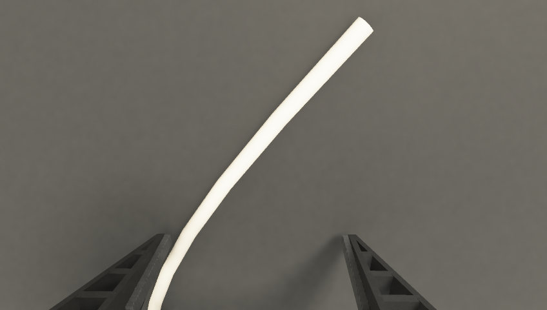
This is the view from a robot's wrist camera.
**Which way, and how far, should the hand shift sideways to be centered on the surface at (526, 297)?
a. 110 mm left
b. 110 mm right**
b

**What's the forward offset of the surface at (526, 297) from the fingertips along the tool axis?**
5 mm

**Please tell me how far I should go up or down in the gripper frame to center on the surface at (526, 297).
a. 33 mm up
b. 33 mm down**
b

